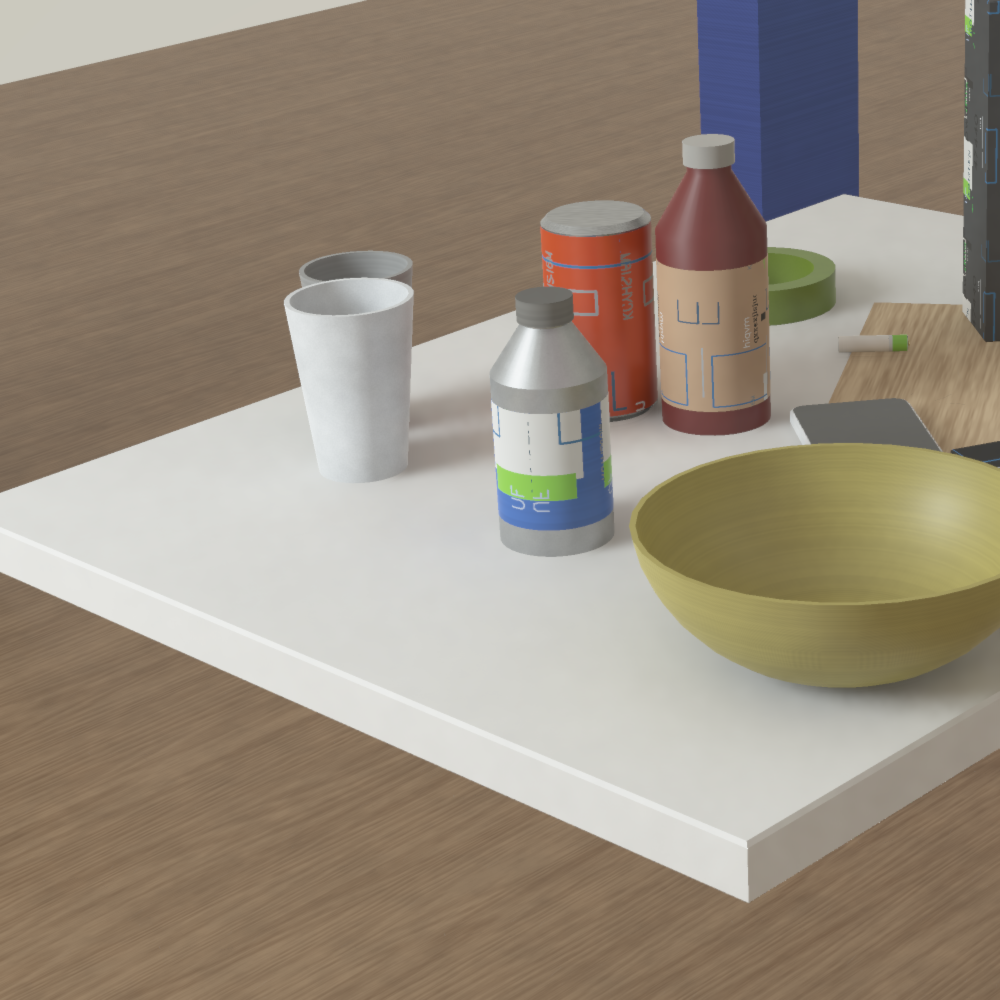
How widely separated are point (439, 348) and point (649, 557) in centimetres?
54.1

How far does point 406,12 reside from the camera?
6.799 metres

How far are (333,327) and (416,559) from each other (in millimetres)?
151

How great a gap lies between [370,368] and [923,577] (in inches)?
13.74

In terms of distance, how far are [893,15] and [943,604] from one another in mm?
5495

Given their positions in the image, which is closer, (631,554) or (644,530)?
(644,530)

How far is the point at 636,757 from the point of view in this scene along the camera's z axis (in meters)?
1.096

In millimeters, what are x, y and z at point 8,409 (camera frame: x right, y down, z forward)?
(-775, -143, 3910)

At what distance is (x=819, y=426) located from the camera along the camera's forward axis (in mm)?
1443

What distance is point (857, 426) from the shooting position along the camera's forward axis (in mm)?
1439

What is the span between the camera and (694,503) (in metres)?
1.230

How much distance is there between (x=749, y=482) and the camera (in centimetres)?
124.7

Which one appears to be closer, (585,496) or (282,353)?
(585,496)

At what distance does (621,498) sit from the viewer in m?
1.381

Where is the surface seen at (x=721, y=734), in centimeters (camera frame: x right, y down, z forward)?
(9.9, 10.5, 111.2)

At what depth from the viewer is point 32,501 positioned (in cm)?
143.1

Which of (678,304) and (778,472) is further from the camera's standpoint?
(678,304)

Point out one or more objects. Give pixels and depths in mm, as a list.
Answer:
- battery [873,343]: 1579 mm
- bottle [551,432]: 1284 mm
